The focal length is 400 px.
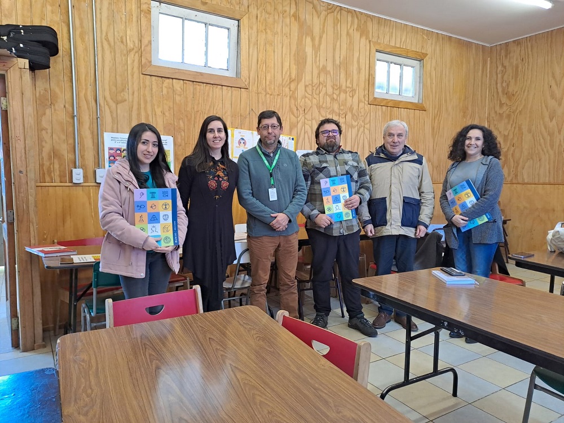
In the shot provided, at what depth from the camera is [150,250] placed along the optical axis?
2260 mm

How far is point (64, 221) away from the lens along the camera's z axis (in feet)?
11.1

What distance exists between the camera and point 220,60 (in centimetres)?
418

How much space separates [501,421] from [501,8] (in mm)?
4889

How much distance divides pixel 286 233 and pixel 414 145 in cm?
332

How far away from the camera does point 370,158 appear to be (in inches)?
135

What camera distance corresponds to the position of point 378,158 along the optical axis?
3.35 m

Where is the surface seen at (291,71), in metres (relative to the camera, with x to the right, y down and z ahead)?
(0.11, -1.55, 4.48)

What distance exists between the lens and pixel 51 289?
336 centimetres

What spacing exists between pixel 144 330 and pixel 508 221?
6.22 m

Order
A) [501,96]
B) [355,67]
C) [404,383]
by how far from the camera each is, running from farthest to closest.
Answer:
[501,96] → [355,67] → [404,383]

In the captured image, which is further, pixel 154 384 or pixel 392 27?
pixel 392 27

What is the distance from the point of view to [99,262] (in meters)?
2.57

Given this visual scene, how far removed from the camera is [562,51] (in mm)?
5516

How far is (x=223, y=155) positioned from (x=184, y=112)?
4.71 feet

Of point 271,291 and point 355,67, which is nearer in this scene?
point 271,291

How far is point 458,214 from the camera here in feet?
10.1

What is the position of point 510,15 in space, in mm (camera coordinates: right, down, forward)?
(2941, -2526, 5195)

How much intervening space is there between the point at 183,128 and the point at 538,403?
344cm

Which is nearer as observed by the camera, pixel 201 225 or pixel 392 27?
pixel 201 225

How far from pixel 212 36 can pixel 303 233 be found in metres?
2.21

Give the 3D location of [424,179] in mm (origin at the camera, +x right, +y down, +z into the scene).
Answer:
(1165, -264, 3285)

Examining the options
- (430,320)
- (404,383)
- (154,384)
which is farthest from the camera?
(404,383)
